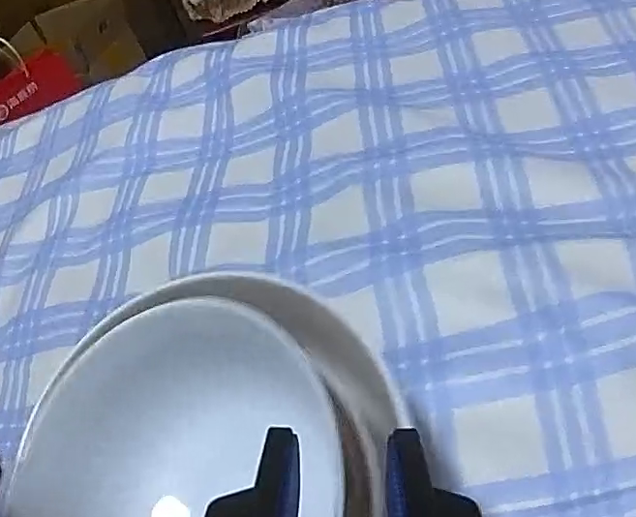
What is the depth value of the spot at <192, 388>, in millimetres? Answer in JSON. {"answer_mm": 170}
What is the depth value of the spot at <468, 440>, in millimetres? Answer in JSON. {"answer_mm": 187}
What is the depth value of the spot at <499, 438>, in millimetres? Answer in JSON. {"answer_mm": 184}
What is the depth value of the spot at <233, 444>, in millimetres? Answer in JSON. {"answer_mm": 166}
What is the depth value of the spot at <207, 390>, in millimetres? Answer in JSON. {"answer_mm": 168}
